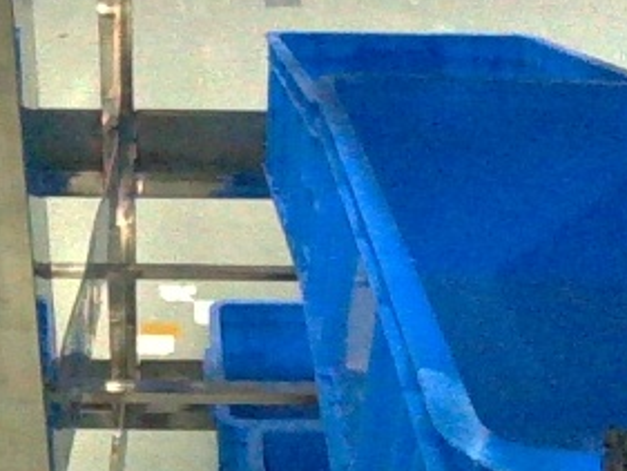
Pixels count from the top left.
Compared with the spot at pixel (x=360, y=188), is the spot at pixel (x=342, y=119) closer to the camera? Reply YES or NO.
NO
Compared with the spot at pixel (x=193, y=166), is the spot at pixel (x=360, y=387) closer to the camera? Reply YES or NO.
YES
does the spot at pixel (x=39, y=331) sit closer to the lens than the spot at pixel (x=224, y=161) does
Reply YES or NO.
YES
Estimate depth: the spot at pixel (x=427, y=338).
341 millimetres
